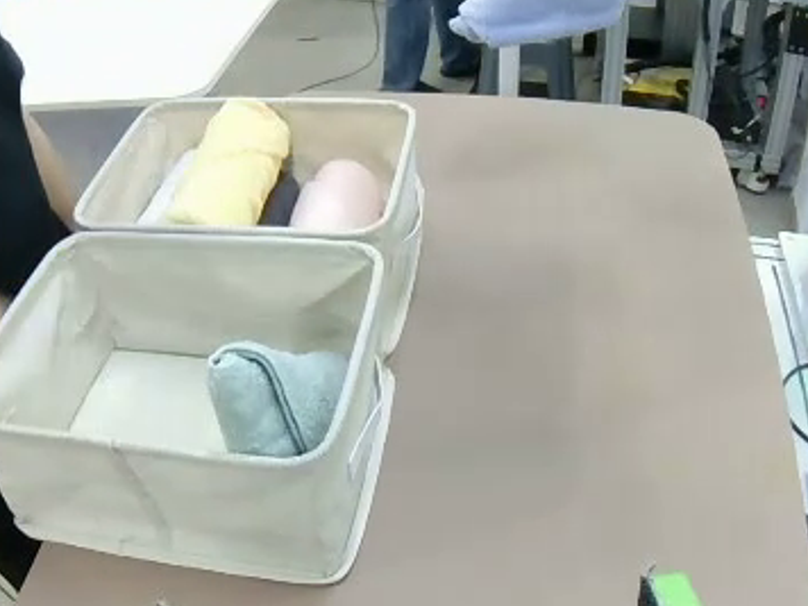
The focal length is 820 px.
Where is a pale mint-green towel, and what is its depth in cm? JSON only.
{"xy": [275, 398], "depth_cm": 49.1}
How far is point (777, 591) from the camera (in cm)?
52.9
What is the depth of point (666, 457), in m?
0.62
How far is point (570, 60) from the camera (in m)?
2.33
